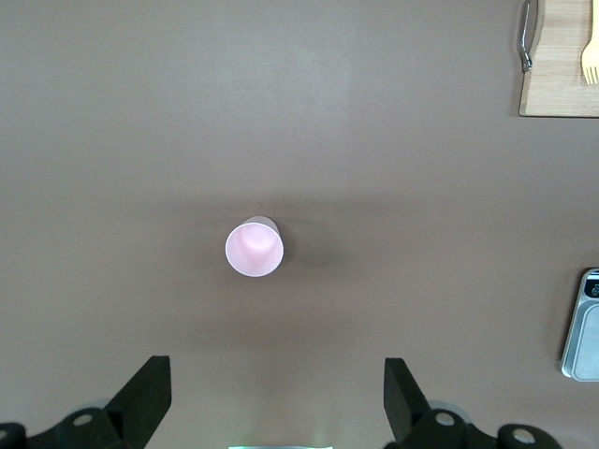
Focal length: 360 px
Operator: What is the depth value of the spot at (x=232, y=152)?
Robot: About 52.3cm
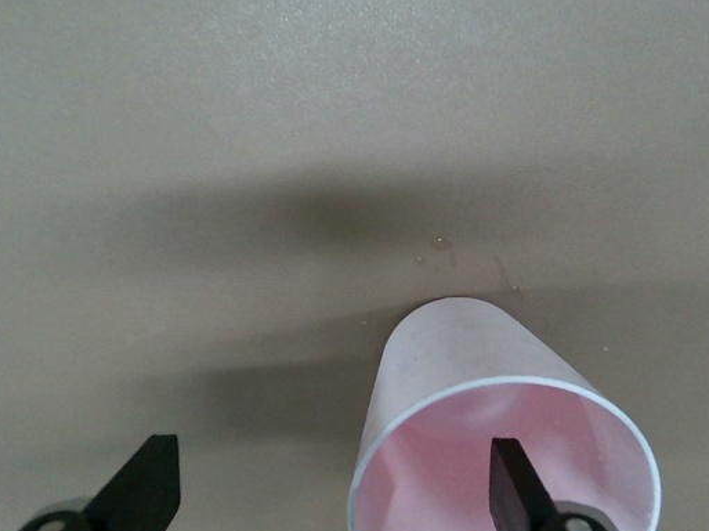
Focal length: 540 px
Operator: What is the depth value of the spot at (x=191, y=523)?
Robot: About 22.9cm
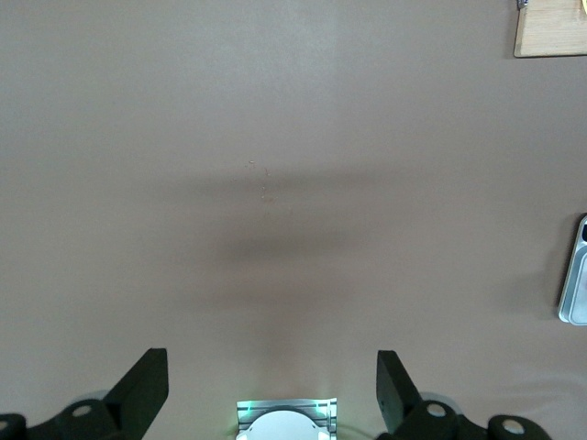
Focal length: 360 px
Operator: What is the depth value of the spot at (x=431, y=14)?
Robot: About 47.1cm
